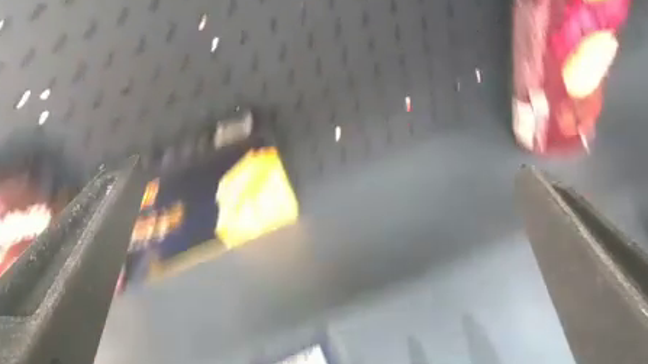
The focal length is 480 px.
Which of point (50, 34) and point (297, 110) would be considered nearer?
point (50, 34)

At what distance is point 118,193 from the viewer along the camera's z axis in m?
0.098

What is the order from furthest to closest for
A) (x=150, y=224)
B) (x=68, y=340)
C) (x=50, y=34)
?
(x=150, y=224)
(x=50, y=34)
(x=68, y=340)

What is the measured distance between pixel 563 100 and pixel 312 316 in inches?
10.59

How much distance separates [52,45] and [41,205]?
11.3 centimetres

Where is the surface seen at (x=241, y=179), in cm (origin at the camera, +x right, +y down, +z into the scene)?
(-6.8, -0.3, 39.8)

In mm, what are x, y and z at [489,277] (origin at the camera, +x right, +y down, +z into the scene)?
(124, 71, 362)

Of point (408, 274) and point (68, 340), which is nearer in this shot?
point (68, 340)

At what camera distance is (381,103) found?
453 millimetres

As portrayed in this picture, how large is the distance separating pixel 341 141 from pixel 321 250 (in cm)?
10.9

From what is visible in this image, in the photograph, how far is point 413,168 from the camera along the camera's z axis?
1.530 ft

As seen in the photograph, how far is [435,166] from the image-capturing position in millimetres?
463

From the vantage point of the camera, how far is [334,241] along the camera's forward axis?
419mm

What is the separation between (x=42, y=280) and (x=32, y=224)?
31.2 centimetres

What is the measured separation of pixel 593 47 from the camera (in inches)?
15.00

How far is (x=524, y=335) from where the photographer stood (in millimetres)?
324

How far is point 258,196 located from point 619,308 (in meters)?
0.354

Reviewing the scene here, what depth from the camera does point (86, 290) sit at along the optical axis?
8.3cm

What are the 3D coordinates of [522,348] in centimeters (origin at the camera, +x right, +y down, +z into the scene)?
(13.1, 11.0, 31.7)

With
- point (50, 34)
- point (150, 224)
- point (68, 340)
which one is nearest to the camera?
point (68, 340)

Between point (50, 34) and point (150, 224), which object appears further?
point (150, 224)

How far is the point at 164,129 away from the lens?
0.387m

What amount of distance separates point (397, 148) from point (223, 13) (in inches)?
8.62
